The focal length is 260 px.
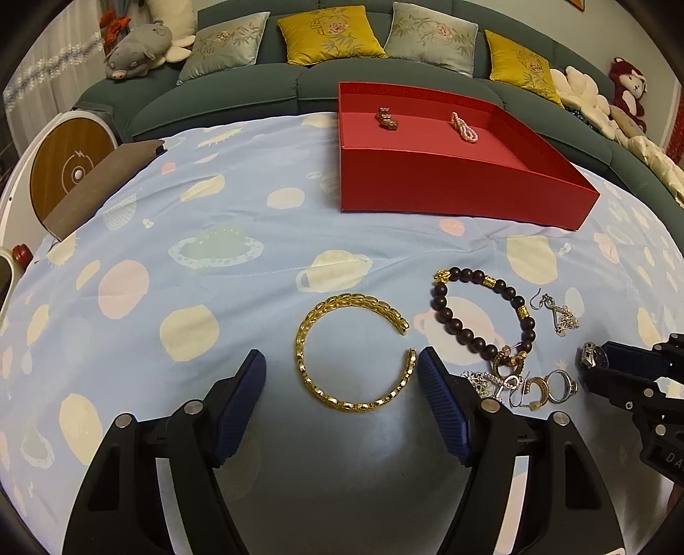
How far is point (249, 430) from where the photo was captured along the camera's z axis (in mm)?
100

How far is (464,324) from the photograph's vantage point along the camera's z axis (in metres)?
0.131

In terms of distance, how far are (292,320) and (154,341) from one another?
8.4 centimetres

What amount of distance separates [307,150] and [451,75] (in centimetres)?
89.6

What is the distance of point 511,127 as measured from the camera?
0.258 meters

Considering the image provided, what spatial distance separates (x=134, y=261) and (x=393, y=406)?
20.3 cm

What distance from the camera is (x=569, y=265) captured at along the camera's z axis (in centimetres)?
15.6

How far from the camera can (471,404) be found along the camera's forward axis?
2.97 inches

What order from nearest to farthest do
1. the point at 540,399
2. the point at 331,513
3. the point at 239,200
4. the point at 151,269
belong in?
the point at 331,513 → the point at 540,399 → the point at 151,269 → the point at 239,200

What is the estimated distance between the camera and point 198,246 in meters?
0.163

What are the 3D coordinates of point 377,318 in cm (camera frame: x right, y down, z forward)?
(1.7, 1.6, 13.4)

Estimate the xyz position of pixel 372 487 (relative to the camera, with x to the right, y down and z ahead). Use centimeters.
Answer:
(1.2, 8.3, 8.6)

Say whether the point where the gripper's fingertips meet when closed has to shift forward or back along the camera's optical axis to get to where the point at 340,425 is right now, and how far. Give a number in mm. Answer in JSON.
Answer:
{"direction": "back", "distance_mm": 28}

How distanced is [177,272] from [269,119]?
0.884 feet

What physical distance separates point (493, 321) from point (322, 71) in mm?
915

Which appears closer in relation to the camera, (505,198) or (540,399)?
(540,399)

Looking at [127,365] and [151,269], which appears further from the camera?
[151,269]

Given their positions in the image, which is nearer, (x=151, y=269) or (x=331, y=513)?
(x=331, y=513)

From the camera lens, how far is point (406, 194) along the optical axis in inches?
6.57

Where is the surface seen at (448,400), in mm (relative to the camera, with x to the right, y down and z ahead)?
(36, 39, 81)

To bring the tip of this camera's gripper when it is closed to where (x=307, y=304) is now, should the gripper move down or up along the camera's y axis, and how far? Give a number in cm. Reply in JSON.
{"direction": "up", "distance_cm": 2.6}

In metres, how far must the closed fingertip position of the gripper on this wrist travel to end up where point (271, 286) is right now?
0.055

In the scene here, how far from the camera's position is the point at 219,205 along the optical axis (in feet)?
0.621

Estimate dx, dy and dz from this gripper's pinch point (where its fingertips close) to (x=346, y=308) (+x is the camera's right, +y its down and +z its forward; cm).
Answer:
(0.2, -2.4, 0.7)

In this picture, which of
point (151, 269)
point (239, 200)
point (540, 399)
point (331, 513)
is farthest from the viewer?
point (239, 200)

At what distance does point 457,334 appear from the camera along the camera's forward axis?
128 mm

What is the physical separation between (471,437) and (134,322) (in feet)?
0.598
